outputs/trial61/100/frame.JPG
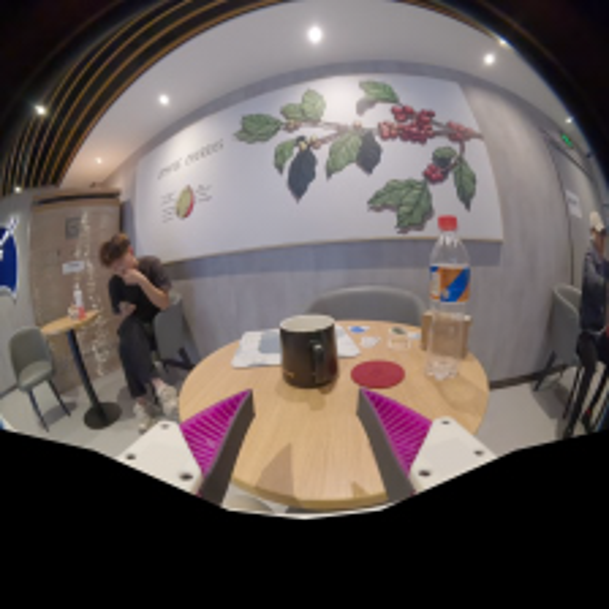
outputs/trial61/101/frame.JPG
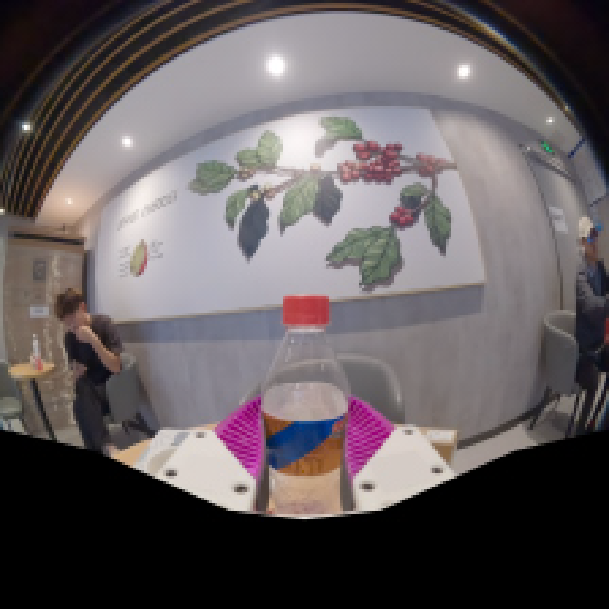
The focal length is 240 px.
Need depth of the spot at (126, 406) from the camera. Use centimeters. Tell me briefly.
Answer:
Estimated at 121 cm.
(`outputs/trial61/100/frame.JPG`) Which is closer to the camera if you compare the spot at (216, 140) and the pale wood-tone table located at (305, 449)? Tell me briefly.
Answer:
Looks like the pale wood-tone table located at (305, 449).
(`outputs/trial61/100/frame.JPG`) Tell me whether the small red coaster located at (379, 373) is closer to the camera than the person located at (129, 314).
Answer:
Yes
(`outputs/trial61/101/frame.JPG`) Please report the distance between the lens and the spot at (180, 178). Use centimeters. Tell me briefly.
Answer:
Roughly 135 cm.
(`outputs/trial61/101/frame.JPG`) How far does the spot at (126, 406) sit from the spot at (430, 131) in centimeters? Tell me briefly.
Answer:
I'd say 277 cm.
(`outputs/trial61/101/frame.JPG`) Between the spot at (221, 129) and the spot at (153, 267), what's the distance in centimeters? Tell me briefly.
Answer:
It comes to 112 cm.
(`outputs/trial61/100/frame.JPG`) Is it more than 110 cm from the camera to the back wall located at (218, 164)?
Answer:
Yes
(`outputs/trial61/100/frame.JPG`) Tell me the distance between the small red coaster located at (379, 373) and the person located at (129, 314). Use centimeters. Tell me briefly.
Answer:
Somewhere around 161 cm.
